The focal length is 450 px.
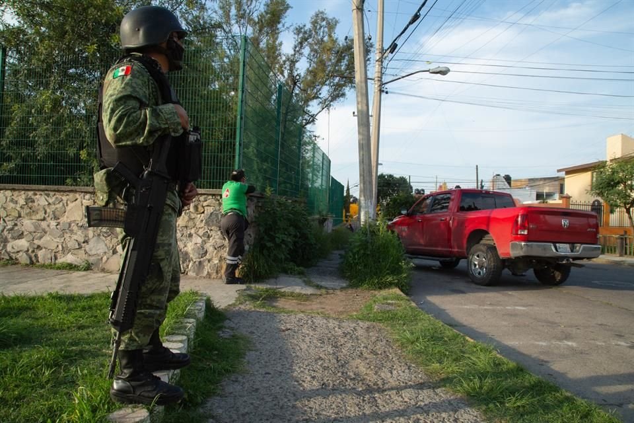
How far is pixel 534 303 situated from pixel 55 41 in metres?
8.37

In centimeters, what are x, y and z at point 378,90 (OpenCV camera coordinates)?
(194, -385, 1421)

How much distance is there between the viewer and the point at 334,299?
230 inches

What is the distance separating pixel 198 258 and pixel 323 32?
17649 mm

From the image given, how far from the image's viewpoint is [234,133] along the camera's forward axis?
21.9 ft

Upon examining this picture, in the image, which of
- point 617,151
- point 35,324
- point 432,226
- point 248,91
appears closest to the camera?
point 35,324

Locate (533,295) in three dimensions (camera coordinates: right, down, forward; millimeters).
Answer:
(3427, 1330, 7062)

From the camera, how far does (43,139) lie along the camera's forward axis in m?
7.23

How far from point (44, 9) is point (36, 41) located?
20.2 inches

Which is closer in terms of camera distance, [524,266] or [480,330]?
[480,330]

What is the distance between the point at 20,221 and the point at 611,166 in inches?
763

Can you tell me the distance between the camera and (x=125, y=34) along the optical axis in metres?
2.45

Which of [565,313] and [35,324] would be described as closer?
[35,324]

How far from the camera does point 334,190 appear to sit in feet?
64.6

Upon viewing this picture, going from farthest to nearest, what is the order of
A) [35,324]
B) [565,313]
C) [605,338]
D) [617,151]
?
[617,151], [565,313], [605,338], [35,324]

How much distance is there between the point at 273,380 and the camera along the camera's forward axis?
292 centimetres

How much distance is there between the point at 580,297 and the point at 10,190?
9.08m

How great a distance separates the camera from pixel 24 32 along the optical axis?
23.7 feet

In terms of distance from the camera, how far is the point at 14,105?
7.28m

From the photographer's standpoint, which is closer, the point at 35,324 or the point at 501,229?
the point at 35,324

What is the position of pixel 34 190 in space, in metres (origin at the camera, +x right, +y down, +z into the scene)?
(-4.36, -0.33, 6.91)

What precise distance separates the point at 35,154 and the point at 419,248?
7.50 meters

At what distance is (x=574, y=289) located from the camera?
7.80 m
